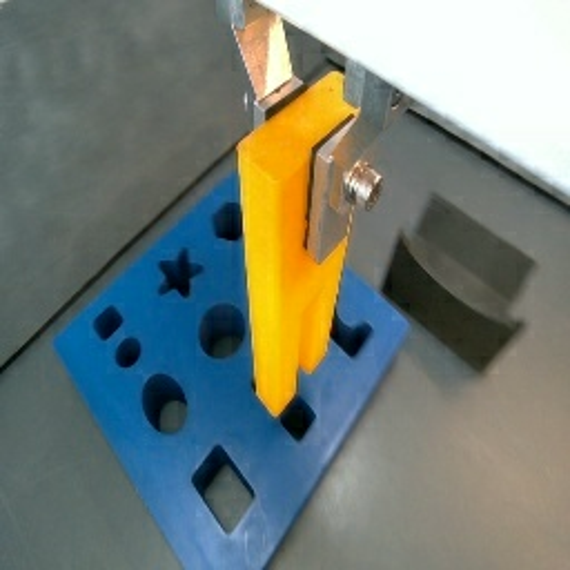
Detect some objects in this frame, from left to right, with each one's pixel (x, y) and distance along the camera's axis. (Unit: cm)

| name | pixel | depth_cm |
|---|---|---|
| blue shape sorter board | [161, 361] | 29.8 |
| black curved block | [455, 277] | 38.8 |

